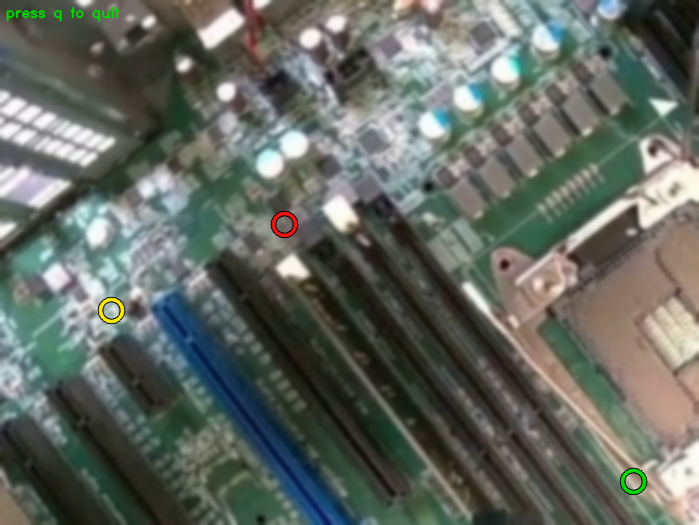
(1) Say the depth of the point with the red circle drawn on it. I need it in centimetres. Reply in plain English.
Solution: About 24 centimetres.
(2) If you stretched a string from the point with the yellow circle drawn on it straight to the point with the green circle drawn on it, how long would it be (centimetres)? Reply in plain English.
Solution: It comes to 17 centimetres.
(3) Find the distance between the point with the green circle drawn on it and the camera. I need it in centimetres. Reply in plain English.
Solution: 22 centimetres, roughly.
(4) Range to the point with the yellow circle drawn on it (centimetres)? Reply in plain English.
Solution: It's 25 centimetres away.
